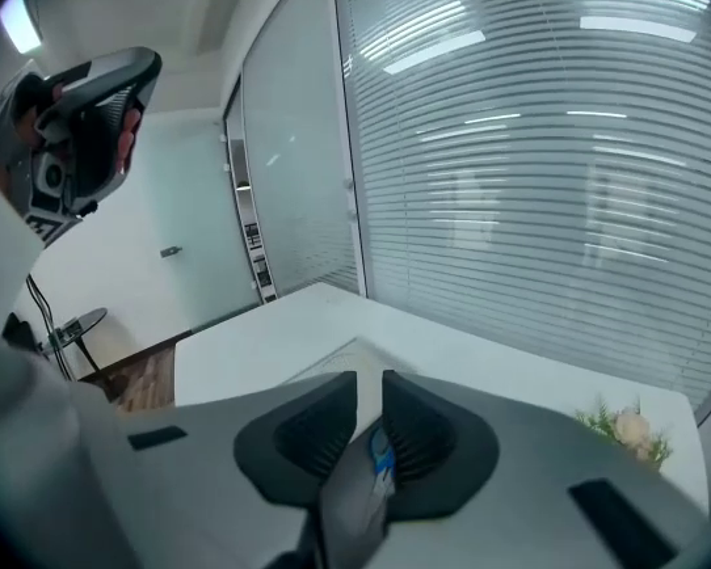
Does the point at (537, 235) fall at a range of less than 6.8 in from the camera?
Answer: No.
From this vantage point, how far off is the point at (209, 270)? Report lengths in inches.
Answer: 74.0
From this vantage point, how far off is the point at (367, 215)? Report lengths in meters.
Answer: 0.586
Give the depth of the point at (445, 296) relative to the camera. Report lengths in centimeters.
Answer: 47.7
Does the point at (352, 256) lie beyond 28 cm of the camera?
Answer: Yes.
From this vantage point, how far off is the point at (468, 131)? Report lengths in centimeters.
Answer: 30.3
